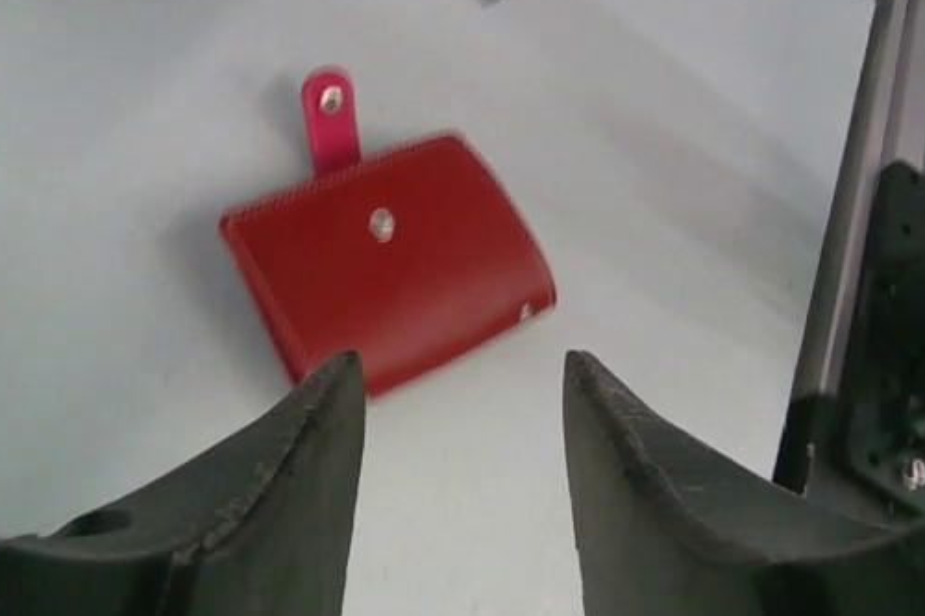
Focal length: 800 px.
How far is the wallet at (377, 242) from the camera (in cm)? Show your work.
True size ≈ 11.2 cm
Edge pixels: (303, 103), (441, 363)
Size in pixels = √((441 - 303)² + (363 - 103)²) = 294 px
Depth = focal length × true size / size in pixels = 800 × 11.2 / 294 = 30.5 cm
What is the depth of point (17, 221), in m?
0.263
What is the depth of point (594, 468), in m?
0.104
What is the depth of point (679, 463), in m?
0.091
